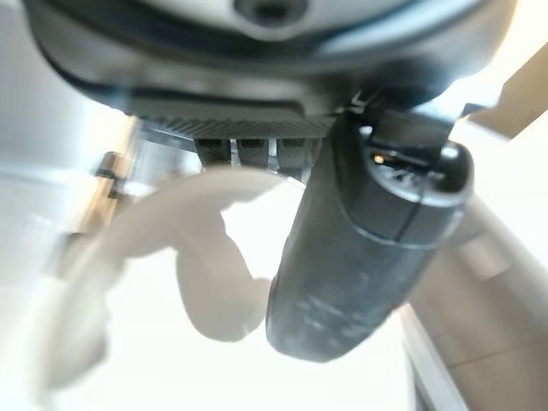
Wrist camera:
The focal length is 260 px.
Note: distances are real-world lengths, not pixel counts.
- pixel column 311, row 113 to pixel column 421, row 106 dist: 23 millimetres.
- d(pixel column 194, row 104, pixel column 321, row 269): 50 millimetres.
- pixel column 194, row 104 depth: 61 millimetres.
- pixel column 296, row 228/pixel column 104, row 247 closer to camera: Pixel column 296, row 228.
- viewer distance to pixel column 321, row 269: 65 millimetres.
- distance from camera to pixel column 421, row 106: 51 millimetres.
